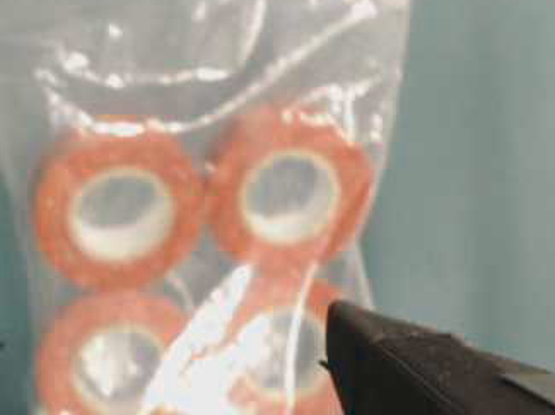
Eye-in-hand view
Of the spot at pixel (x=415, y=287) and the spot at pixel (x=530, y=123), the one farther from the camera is the spot at pixel (x=530, y=123).
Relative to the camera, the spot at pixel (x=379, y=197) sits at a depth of 44.8 centimetres.
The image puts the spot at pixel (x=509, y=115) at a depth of 48.8 centimetres.
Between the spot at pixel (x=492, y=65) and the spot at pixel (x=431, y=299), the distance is 14.2 centimetres.
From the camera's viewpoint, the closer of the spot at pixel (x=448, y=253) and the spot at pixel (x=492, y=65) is the spot at pixel (x=448, y=253).
